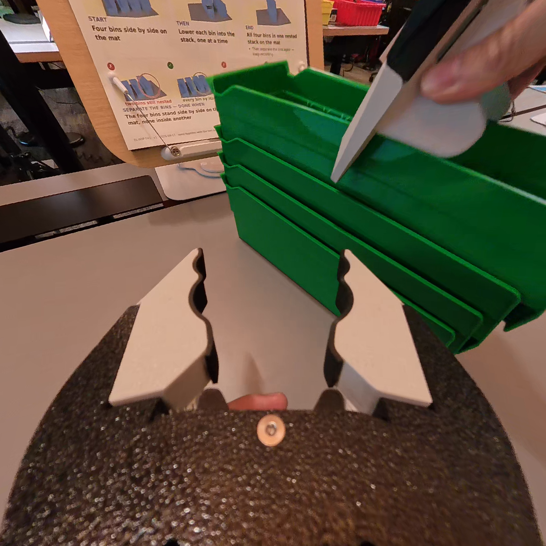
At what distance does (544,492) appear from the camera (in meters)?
0.19

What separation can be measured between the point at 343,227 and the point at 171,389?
0.554 ft

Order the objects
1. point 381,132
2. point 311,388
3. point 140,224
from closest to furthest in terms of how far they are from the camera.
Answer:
point 381,132 → point 311,388 → point 140,224

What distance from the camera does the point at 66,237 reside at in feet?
1.10

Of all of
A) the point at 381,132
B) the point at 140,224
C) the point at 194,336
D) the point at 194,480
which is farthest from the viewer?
the point at 140,224

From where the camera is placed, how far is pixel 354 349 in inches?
2.86

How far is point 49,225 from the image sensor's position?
347 millimetres

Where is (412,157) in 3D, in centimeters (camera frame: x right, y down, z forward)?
(7.8, -6.4, 12.8)

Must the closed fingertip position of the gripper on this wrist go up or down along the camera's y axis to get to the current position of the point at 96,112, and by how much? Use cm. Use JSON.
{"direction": "up", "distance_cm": 17.0}

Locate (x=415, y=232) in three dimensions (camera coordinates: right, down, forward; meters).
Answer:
(0.092, -0.026, 0.149)

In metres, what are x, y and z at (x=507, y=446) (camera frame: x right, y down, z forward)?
(0.052, 0.039, 0.051)

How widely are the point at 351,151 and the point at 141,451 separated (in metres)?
0.16

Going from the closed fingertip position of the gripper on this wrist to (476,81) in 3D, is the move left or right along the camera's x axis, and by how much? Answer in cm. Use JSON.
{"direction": "right", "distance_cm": 8.9}

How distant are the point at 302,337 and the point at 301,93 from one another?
0.27m

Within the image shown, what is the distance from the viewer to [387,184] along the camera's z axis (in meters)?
0.15

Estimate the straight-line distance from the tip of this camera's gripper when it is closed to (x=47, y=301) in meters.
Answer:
0.30

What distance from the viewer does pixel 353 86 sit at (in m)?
0.21

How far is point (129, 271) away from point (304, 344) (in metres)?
0.25

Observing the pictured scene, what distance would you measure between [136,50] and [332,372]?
14.95 inches

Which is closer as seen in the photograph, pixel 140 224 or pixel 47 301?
pixel 47 301

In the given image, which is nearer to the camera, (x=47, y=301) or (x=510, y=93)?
(x=510, y=93)

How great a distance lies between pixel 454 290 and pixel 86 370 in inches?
7.49

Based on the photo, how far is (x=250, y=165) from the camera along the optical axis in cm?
23.2

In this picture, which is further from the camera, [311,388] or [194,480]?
[311,388]

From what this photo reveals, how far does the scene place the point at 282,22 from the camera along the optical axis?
1.035 ft

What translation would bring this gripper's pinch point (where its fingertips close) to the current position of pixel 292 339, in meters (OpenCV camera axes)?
(0.022, 0.091, 0.110)

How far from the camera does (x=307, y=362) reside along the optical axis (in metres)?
0.25
